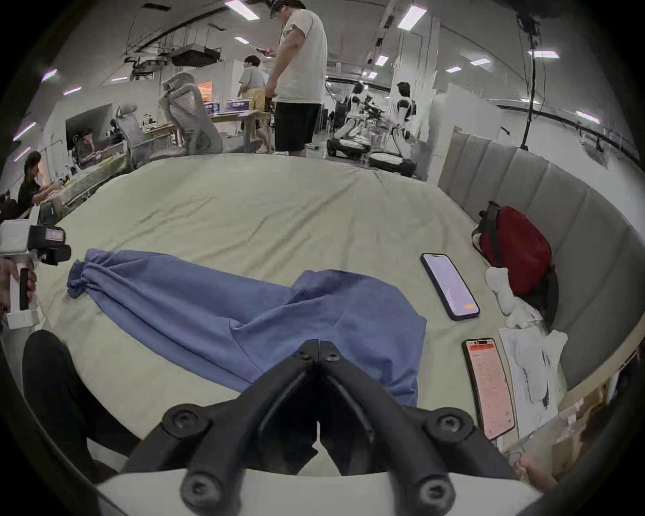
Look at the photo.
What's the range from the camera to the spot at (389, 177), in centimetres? It's about 83.0 centimetres away.
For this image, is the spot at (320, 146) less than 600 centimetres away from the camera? yes
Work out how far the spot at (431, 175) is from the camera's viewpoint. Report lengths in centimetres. Roughly 245.3 centimetres from the viewpoint.
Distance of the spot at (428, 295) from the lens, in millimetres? Approximately 297 millimetres.
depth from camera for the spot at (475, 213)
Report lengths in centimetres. 58.7 centimetres.
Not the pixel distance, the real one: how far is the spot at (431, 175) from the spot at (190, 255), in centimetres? Best guess: 314.5 centimetres.
